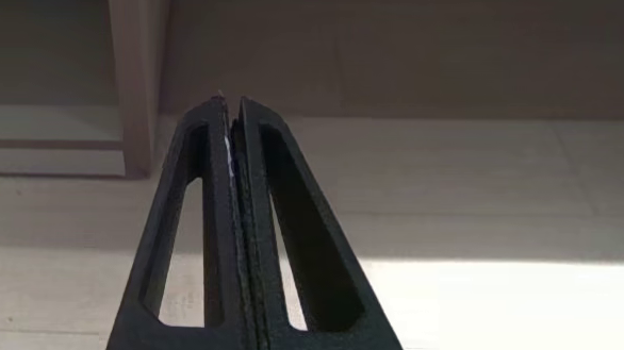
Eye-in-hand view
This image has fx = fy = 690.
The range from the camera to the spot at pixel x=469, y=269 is 94.2 centimeters.
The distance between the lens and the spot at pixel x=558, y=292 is 93.5 centimeters.
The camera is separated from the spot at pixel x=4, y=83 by 96.8 centimeters.
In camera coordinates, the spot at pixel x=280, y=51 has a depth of 120.0 centimeters.
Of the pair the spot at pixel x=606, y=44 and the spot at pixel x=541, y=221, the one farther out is the spot at pixel x=606, y=44.
